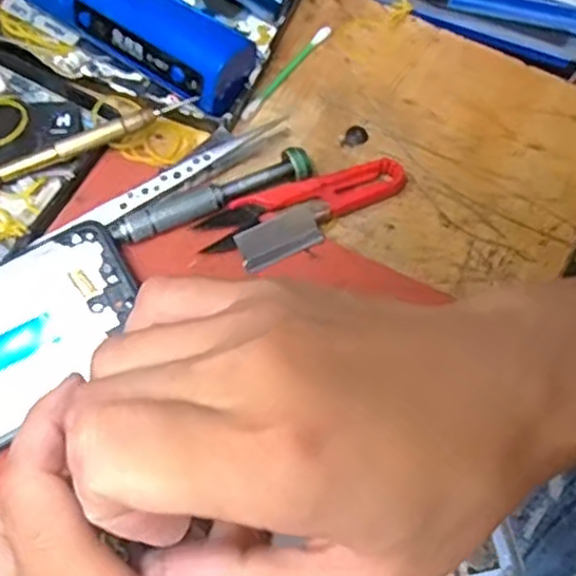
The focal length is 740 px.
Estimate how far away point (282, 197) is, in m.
0.34
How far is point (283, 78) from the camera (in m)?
0.37
